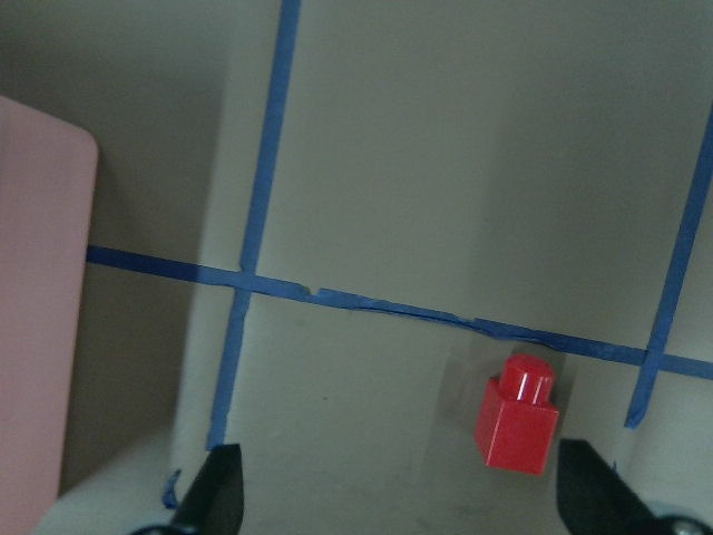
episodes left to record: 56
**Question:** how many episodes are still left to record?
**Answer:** there are 56 episodes left to record.

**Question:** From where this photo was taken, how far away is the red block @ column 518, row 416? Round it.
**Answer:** Approximately 11 in.

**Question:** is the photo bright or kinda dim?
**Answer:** it's kinda dim, with soft shadows across the surface.

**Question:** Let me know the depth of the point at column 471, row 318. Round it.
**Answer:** Approximately 12 in.

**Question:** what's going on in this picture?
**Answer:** a small red block with a round knob sits on a pale surface marked with blue tape lines, with dark gripper fingers at the bottom and part of a pink object on the left.

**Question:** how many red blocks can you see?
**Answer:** just one

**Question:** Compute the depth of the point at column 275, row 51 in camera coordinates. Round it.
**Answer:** Approximately 11 in.

